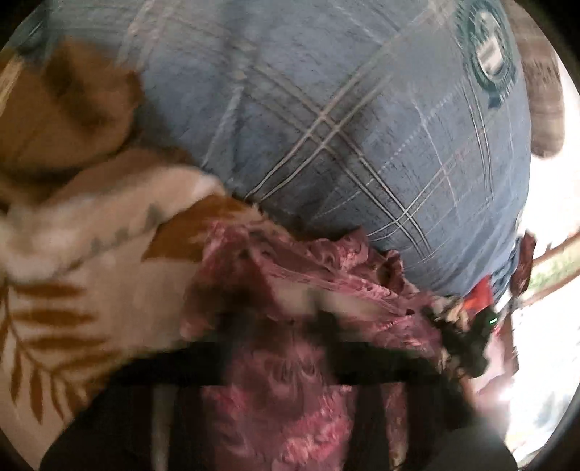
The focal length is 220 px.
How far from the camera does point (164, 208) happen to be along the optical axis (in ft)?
0.378

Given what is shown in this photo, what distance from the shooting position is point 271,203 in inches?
7.29

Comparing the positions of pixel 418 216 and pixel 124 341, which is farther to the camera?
pixel 418 216

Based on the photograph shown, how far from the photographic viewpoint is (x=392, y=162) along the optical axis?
0.587 feet

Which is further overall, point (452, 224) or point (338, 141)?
point (452, 224)

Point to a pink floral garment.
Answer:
[290,362]

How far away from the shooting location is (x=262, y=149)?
150mm

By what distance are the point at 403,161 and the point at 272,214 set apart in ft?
0.444

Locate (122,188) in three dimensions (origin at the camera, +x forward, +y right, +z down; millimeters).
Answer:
(92, -83, -26)

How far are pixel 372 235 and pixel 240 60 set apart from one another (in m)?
0.225

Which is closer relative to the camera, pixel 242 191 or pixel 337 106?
pixel 337 106

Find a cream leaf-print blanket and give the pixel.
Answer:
(73,319)

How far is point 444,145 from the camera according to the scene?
0.559ft

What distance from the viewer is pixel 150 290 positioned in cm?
10.1

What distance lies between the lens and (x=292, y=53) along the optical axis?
10.1 cm

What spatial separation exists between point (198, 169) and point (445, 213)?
0.311m

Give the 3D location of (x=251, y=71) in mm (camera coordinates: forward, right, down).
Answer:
(103, -18, -98)

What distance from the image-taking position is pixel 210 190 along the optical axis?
5.63 inches

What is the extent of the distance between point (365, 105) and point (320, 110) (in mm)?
37

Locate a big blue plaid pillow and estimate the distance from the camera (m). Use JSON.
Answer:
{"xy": [344, 126], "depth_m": 0.147}
